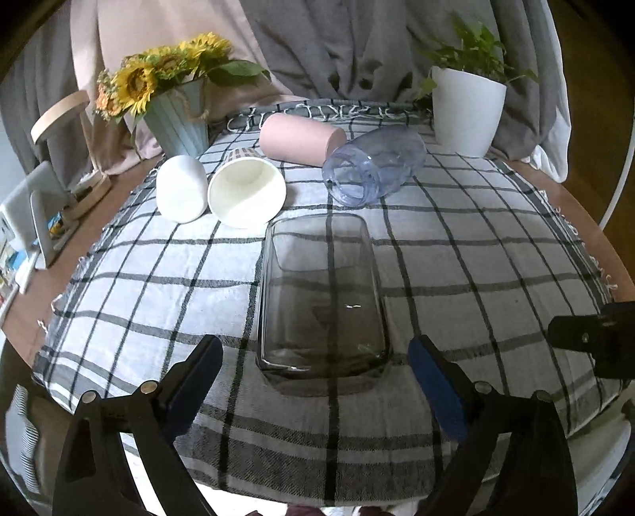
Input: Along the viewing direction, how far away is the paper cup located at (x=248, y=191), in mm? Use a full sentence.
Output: From the lens, the paper cup located at (x=248, y=191) is about 224 millimetres away.
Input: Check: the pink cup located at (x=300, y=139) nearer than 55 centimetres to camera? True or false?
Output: true
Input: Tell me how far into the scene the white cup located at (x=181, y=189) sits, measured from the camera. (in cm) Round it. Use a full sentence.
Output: The white cup located at (x=181, y=189) lies at roughly 22 centimetres from the camera.
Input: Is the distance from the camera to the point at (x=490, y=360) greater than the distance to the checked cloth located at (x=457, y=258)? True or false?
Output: false
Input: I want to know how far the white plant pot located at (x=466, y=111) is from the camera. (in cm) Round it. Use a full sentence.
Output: Looking through the camera, the white plant pot located at (x=466, y=111) is about 28 centimetres away.
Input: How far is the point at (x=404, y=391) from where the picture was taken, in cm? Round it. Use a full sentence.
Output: The point at (x=404, y=391) sits 12 centimetres from the camera.
